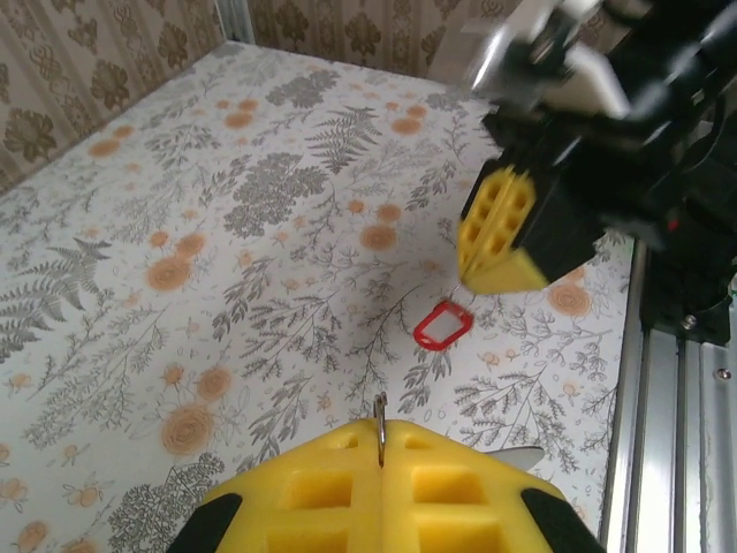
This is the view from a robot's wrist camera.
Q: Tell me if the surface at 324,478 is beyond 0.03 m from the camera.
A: yes
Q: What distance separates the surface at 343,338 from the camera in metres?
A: 0.408 m
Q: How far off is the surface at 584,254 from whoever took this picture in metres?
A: 0.232 m
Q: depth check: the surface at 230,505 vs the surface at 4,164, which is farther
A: the surface at 4,164
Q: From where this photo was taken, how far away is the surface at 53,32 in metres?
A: 0.575 m
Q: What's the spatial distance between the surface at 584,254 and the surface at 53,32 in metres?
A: 0.696 m
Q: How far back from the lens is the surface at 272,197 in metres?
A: 0.532 m
